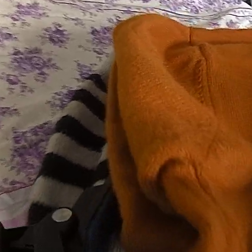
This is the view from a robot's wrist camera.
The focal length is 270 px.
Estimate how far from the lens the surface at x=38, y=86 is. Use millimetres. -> 328
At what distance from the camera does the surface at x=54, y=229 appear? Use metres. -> 0.078
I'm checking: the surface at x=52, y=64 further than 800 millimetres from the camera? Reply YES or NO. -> NO
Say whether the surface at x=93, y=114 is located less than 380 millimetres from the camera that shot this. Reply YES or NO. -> YES
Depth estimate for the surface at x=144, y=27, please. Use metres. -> 0.154
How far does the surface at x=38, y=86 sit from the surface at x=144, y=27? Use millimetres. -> 215
